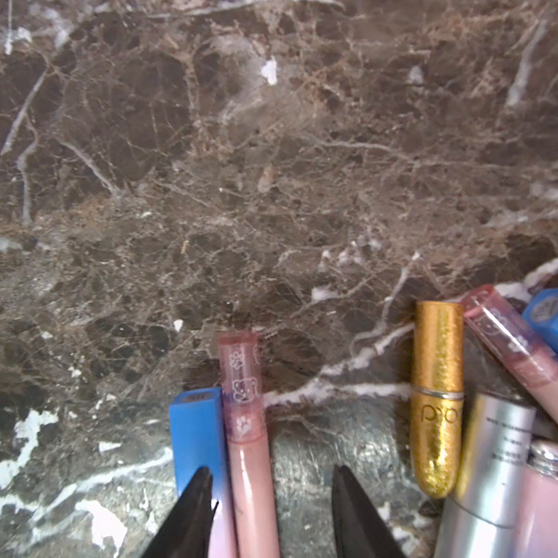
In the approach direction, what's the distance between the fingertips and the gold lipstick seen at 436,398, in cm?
I'd say 3.1 cm.

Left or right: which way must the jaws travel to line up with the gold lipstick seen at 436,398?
Right, no doubt.

